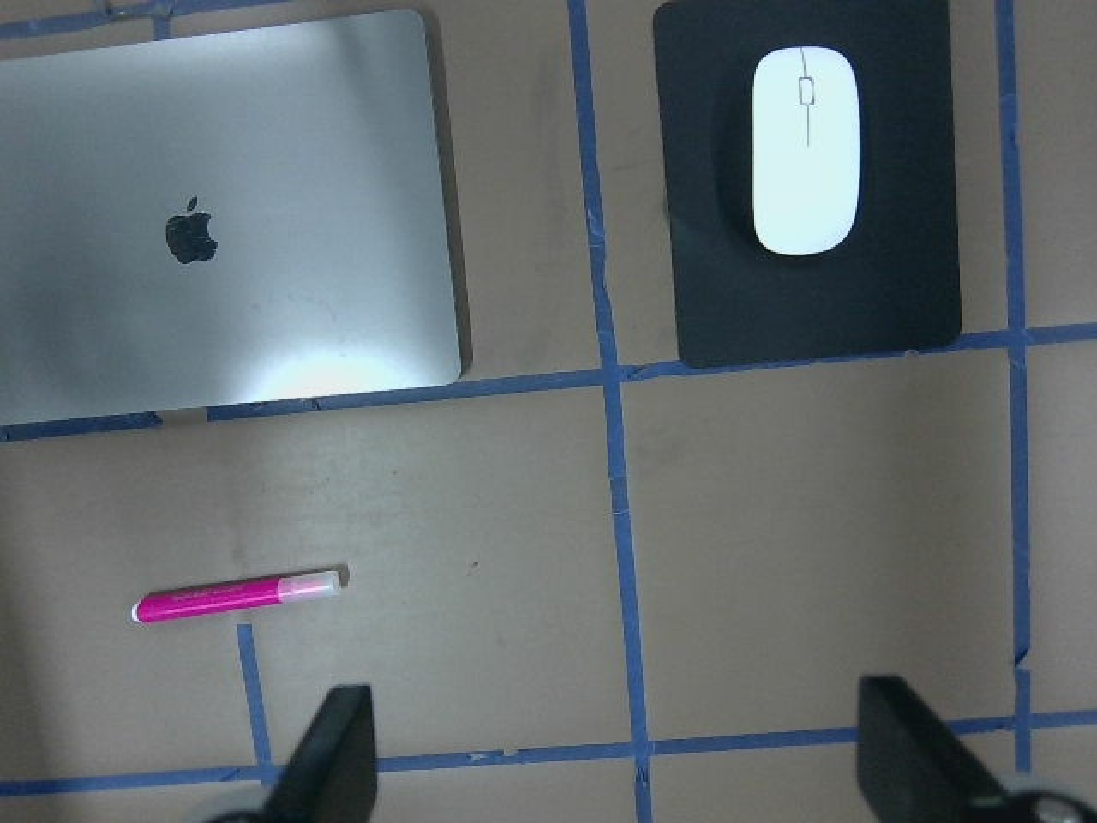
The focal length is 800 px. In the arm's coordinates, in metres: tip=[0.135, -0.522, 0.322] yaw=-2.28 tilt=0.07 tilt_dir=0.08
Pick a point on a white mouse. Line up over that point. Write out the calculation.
White mouse: at (806, 107)
Going straight down, the gripper lands at: (600, 472)
Offset right in the picture ≈ 0.116 m
Offset up in the picture ≈ 0.203 m
Picture right, in the arm's axes = (cos(yaw), sin(yaw)) = (cos(-2.28), sin(-2.28)) = (-0.651, -0.759)
Picture up, in the arm's axes = (-sin(yaw), cos(yaw)) = (0.759, -0.651)
Move = offset right × picture right + offset up × picture up = 0.116 × (-0.651, -0.759) + 0.203 × (0.759, -0.651) = (0.079, -0.220) m
Goal = tip + move = (0.135, -0.522) + (0.079, -0.220) = (0.214, -0.742) m
Distance to move = √(0.079² + (-0.220)²) = 0.234 m
Lined up before moving (within 0.02 m)? 0.234 ≥ 0.02, so no
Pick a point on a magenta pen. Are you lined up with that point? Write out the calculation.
Magenta pen: at (215, 599)
Going straight down, the gripper lands at: (600, 472)
Offset right in the picture ≈ -0.245 m
Offset up in the picture ≈ -0.077 m
Picture right, in the arm's axes = (cos(yaw), sin(yaw)) = (cos(-2.28), sin(-2.28)) = (-0.651, -0.759)
Picture up, in the arm's axes = (-sin(yaw), cos(yaw)) = (0.759, -0.651)
Move = offset right × picture right + offset up × picture up = -0.245 × (-0.651, -0.759) + (-0.077) × (0.759, -0.651) = (0.101, 0.236) m
Goal = tip + move = (0.135, -0.522) + (0.101, 0.236) = (0.236, -0.286) m
Distance to move = √(0.101² + 0.236²) = 0.257 m
Lined up (within 0.02 m)? 0.257 ≥ 0.02, so no
